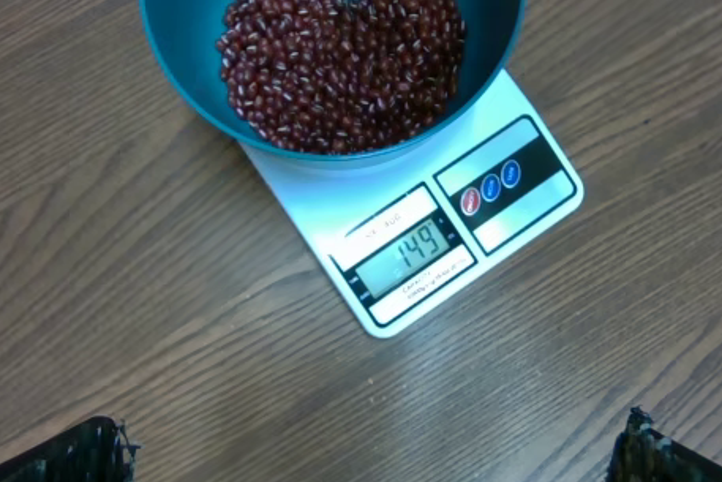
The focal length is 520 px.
Is the closest approach of the TCP's axis to the white scale near column 409, row 225 within 22 mm? (Y/N)
Answer: N
Is the closest approach of the TCP's axis to the blue bowl near column 185, row 5 within 50 mm? (Y/N)
Answer: N
How far ahead of the fingertips is the white scale near column 409, row 225, measured along the gripper's pointing direction? Measure in mm.
Answer: 200
